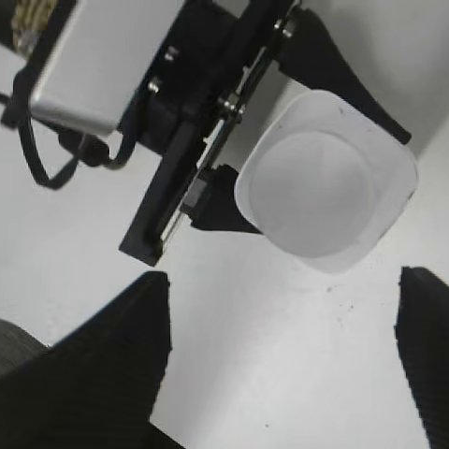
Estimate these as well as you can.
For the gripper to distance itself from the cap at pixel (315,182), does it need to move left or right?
left
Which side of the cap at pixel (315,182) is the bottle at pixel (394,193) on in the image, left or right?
right
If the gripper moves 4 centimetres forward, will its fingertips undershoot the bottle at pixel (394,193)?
yes
